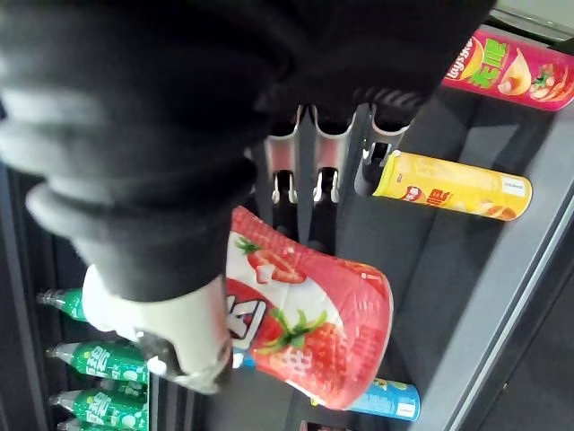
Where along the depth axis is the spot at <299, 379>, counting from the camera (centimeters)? roughly 9.6 centimeters
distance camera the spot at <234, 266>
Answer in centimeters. roughly 10.3 centimeters
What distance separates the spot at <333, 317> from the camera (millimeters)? roughly 99 millimeters
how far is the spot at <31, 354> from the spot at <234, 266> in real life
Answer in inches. roughly 26.3 inches
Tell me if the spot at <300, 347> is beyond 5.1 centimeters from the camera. yes
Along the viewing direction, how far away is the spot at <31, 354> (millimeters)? roughly 519 millimeters
